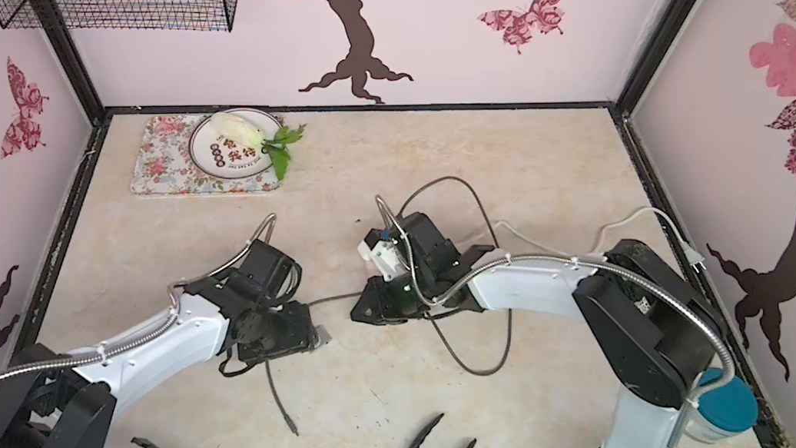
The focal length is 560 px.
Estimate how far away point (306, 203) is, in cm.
107.9
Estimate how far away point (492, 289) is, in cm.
65.4
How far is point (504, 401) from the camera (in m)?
0.845
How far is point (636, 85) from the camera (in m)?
1.207
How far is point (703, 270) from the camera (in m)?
1.030
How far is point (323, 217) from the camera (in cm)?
107.3
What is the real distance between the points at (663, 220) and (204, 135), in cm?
91.3
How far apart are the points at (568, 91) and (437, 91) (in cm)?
30.2
